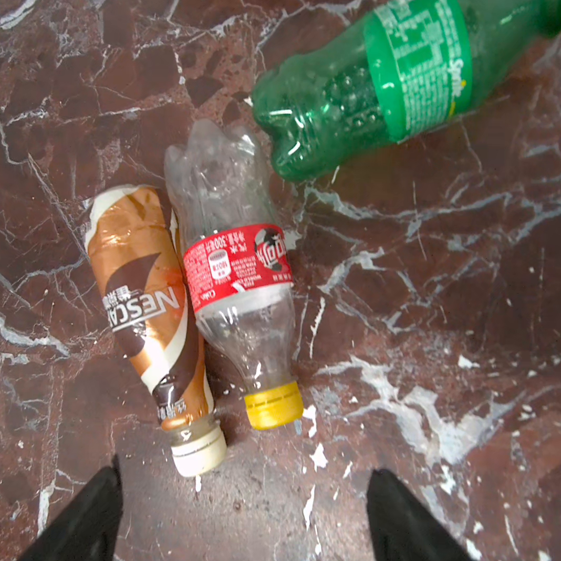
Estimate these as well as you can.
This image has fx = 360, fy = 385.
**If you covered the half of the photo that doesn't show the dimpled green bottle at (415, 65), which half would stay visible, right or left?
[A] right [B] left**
[A] right

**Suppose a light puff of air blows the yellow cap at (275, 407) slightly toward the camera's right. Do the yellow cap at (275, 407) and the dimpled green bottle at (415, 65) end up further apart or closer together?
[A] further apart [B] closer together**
[B] closer together

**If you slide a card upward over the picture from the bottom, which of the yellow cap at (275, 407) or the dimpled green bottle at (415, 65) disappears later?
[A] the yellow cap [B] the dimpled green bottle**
[B] the dimpled green bottle

